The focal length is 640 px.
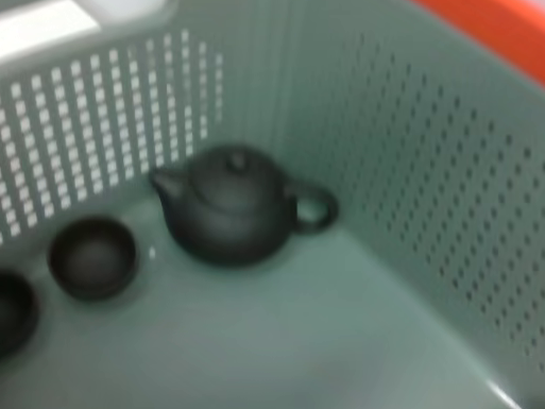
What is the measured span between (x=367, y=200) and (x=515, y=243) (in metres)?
0.105

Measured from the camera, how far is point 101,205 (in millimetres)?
408

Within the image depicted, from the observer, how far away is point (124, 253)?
15.71 inches

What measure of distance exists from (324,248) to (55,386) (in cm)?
18.1

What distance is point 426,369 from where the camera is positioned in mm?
379

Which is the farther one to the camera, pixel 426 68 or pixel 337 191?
pixel 337 191

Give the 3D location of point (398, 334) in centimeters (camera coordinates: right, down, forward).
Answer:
(7.7, 7.9, 39.2)

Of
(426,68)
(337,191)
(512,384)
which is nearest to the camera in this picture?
(426,68)

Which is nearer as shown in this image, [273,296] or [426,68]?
[426,68]

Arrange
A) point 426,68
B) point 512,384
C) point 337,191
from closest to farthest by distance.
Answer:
1. point 426,68
2. point 512,384
3. point 337,191

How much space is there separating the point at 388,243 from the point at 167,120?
15.8cm

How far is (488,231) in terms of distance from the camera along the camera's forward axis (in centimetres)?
33.5

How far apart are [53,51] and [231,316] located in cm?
17.8

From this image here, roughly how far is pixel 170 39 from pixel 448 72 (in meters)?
0.151

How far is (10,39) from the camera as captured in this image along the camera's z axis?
0.503m

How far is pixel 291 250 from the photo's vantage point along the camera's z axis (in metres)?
0.425

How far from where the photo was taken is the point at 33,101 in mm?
326

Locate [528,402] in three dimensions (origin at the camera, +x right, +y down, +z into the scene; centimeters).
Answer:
(14.4, 11.1, 36.3)

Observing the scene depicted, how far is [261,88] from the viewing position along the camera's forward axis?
1.366ft

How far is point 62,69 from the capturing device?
1.066 ft

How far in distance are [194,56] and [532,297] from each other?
22.7cm

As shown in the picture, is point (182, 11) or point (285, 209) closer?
point (182, 11)

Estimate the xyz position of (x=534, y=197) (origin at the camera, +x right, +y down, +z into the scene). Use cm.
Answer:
(12.5, -0.4, 30.2)
